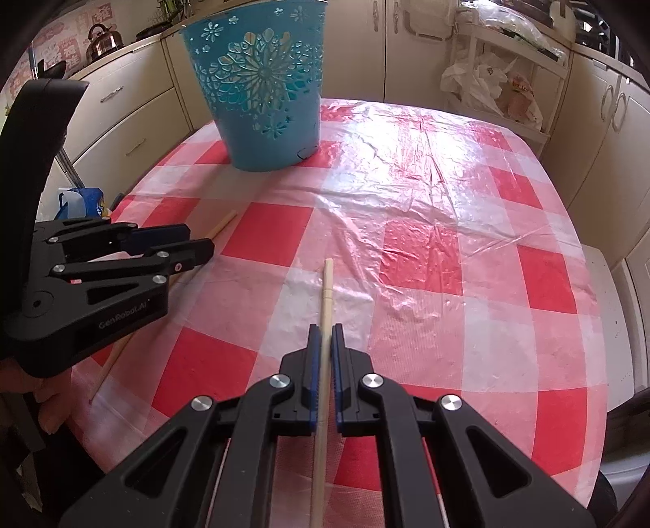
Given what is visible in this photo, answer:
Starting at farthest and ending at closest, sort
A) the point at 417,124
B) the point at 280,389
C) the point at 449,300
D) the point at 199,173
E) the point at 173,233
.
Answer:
the point at 417,124, the point at 199,173, the point at 173,233, the point at 449,300, the point at 280,389

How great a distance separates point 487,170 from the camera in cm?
20.7

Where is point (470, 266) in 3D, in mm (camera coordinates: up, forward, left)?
(4, 147, -95)

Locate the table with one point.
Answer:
(426, 194)

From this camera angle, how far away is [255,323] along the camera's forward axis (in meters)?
0.14

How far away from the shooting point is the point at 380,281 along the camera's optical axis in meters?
0.15

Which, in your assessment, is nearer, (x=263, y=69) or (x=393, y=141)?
(x=263, y=69)

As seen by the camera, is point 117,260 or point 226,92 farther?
point 226,92

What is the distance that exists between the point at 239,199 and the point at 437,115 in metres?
0.30

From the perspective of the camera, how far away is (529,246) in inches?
5.96

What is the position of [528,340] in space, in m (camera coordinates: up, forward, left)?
(-0.042, 0.112, -0.124)

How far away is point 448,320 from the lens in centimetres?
12.8

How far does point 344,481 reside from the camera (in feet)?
0.28

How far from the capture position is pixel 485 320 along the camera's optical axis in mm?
124

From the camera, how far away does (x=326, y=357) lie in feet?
0.38

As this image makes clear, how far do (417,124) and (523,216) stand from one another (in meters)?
0.18

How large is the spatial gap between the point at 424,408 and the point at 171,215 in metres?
0.24

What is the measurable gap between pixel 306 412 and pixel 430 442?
4.3 centimetres
